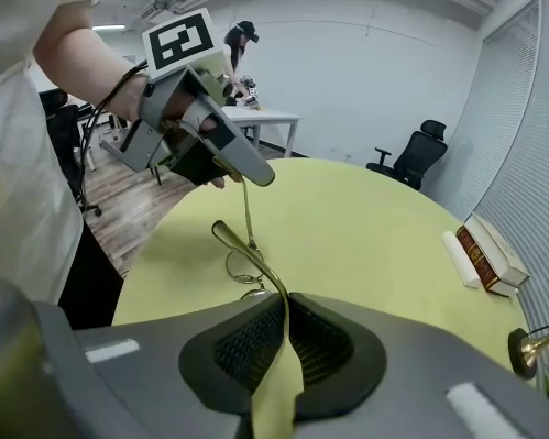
> Need the closer of pixel <431, 237> and pixel <427, 136> to the camera.
[1] pixel <427, 136>
[2] pixel <431, 237>
[2] pixel <431, 237>
> What depth would a depth sensor at the camera report for pixel <428, 155>?
[1] 2.52 m
[2] 3.54 m
[3] 1.79 m
[4] 1.28 m
[4] 1.28 m
> How far does pixel <428, 155> sit from pixel <403, 180>?
[1] 0.21 m
[2] 0.40 m
[3] 0.77 m
[4] 1.48 m
[2] 0.40 m
> Not the pixel distance, the real one: how far is pixel <427, 136> from pixel <431, 237>?
[1] 0.43 m
[2] 0.90 m
[3] 1.85 m
[3] 1.85 m
> At what distance from the camera does pixel <403, 180> appear?
[1] 1.55 m
[2] 2.72 m
[3] 8.41 m
[4] 4.78 m
[1] 1.55 m
> Along the viewing direction, how far away is pixel <388, 166>?
[1] 19.09 m
[2] 4.12 m
[3] 1.92 m
[4] 8.87 m
[3] 1.92 m
> How long would a straight line from pixel <311, 231> to pixel <425, 136> be?
[1] 0.98 m
[2] 0.45 m
[3] 2.13 m
[3] 2.13 m
